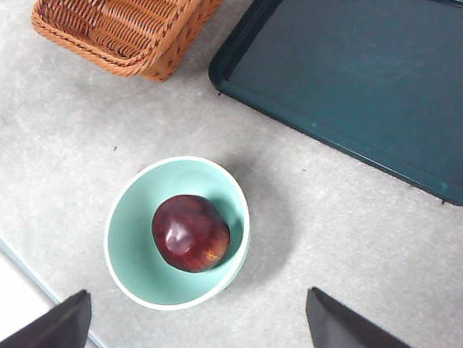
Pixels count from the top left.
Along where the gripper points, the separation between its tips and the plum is 15.4 cm.
